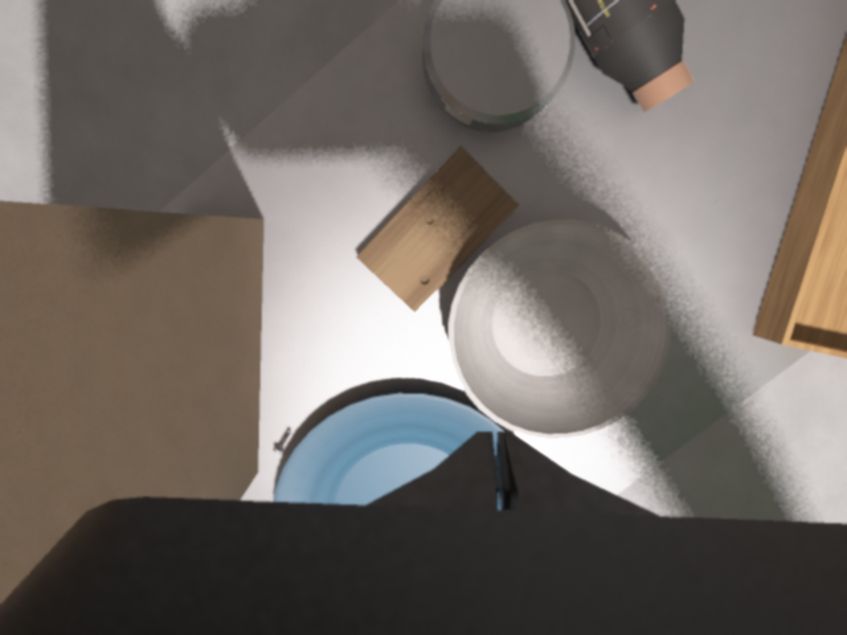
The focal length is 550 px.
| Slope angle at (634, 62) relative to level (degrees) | 52° |
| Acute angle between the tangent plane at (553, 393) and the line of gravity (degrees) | 48° |
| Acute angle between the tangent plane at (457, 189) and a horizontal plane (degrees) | 0° |
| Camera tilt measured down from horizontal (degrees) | 81° |
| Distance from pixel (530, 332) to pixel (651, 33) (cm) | 18.1 centimeters |
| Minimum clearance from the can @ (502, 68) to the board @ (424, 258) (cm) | 1.2 centimeters |
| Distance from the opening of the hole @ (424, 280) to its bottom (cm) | 0.4 centimeters |
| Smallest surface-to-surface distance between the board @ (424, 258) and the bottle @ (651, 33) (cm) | 8.6 centimeters |
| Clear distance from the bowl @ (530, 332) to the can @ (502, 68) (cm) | 5.8 centimeters |
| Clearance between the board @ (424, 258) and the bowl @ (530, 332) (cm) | 1.4 centimeters |
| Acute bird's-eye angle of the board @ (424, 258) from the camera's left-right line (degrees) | 46° |
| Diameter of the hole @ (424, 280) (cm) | 0.6 centimeters |
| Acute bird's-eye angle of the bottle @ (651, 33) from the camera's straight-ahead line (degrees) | 28° |
